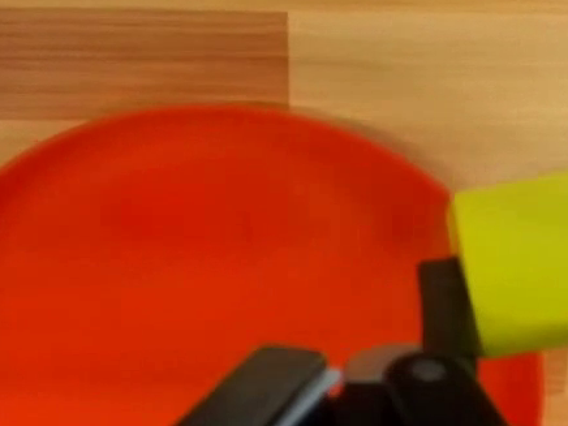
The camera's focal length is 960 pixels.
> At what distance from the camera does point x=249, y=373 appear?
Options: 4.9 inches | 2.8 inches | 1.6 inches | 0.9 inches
4.9 inches
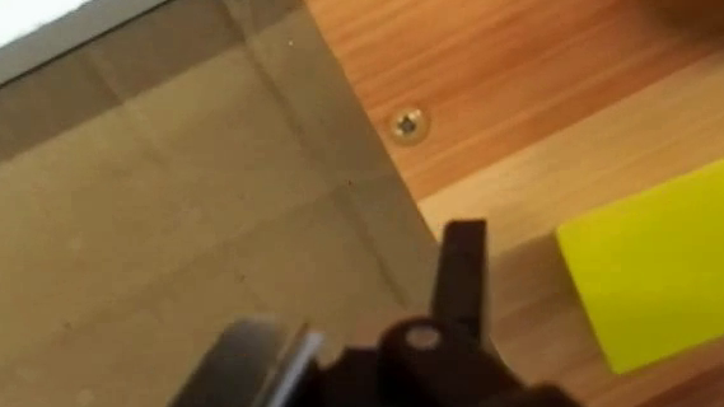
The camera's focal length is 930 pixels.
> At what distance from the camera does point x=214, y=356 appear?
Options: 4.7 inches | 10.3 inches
4.7 inches
